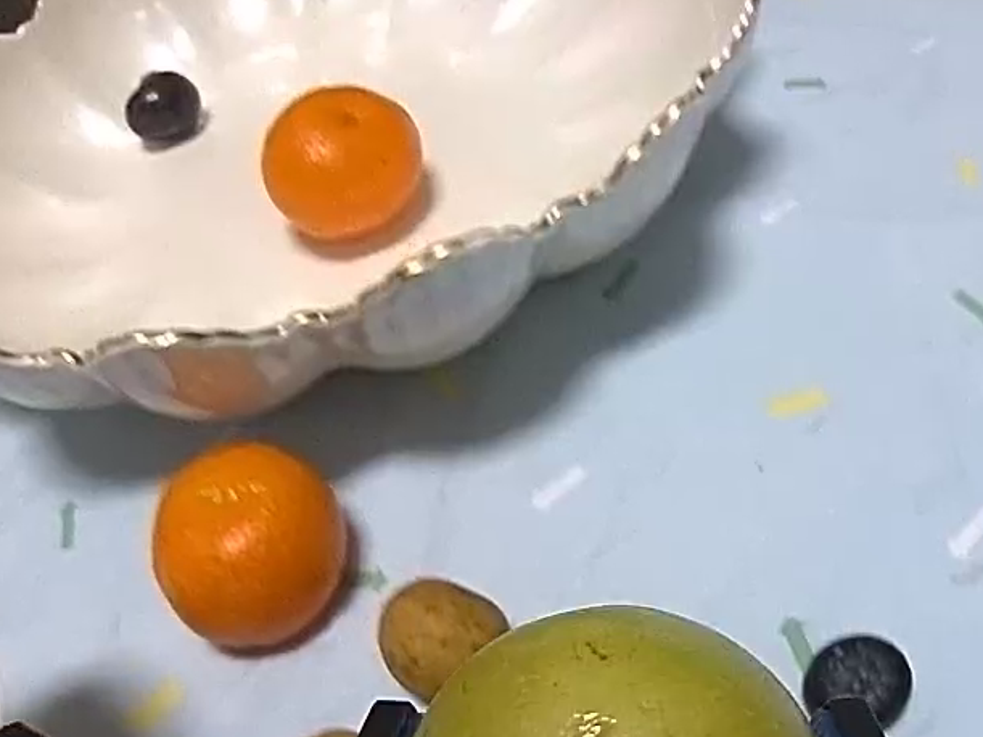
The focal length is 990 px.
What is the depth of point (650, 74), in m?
0.28
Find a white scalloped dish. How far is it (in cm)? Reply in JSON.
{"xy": [562, 26], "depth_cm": 32.8}
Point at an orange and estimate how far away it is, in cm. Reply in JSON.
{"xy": [248, 520], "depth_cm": 19.8}
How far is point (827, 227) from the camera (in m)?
0.28
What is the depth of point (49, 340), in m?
0.26
